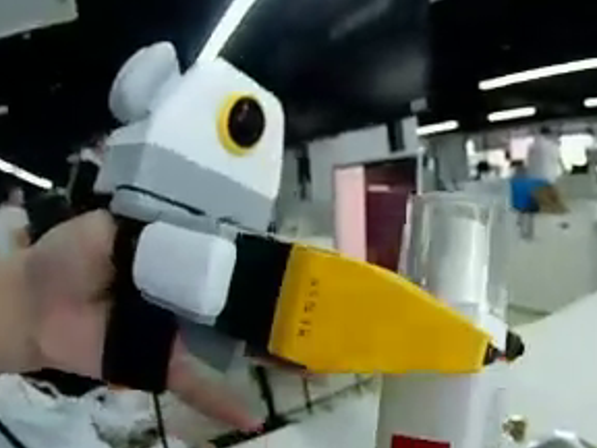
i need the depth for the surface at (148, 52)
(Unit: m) 0.175 m
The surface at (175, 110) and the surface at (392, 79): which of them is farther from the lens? The surface at (392, 79)
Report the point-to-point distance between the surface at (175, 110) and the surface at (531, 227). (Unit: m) 3.032 m
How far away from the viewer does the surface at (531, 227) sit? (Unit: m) 2.712 m
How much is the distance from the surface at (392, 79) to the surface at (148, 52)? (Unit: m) 0.512 m
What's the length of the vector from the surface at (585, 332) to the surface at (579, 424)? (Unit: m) 0.346 m
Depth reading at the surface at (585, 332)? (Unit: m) 0.707 m
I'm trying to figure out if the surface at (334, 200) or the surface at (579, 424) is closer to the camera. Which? The surface at (579, 424)
